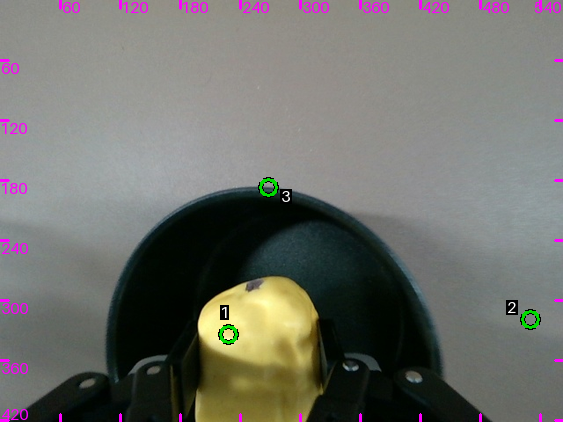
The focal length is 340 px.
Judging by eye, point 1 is fourteen centimetres from the camera.
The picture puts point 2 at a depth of twenty centimetres.
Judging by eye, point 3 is twenty-five centimetres from the camera.
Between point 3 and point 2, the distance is eighteen centimetres.
